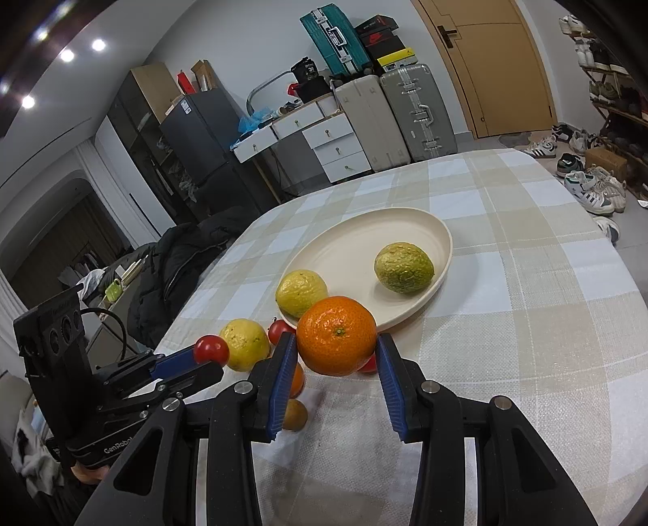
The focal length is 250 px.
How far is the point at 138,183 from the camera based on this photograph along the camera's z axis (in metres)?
2.166

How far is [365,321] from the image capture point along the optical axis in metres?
0.116

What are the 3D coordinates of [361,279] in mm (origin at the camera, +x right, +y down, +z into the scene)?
(28, -1, 263)

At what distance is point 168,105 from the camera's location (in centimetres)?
158.6

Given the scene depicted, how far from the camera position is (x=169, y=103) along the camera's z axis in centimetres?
159.4

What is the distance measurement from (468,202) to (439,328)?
0.668 feet

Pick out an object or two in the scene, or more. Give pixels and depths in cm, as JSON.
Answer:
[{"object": "mandarin", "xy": [336, 341], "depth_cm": 10.9}]

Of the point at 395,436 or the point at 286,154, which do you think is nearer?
the point at 395,436

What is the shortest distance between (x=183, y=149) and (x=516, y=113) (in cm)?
302.3

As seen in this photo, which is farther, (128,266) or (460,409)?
(128,266)

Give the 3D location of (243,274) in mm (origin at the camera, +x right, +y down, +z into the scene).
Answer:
(-166, -12, 425)

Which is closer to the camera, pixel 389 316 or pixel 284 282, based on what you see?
pixel 389 316

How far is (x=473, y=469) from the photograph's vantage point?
9.6cm

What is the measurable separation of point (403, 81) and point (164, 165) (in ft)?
8.048

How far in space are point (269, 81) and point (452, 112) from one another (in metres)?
1.599

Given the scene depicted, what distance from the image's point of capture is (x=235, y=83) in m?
1.647

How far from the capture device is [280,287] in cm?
23.6

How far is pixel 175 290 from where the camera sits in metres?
0.686
